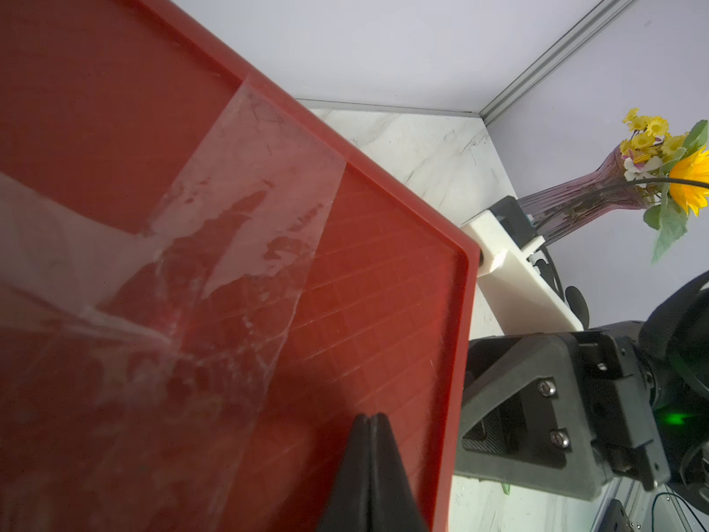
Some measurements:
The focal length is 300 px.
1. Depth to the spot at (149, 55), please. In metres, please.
The spot at (149, 55) sits about 0.097 metres away.
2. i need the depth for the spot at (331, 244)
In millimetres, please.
About 109 millimetres from the camera.
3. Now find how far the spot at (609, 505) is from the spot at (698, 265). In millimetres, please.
~418 millimetres
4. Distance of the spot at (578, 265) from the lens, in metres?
The camera is 0.624 metres from the spot at (578, 265).
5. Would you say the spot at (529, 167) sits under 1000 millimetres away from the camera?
Yes.
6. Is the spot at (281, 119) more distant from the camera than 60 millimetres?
Yes.
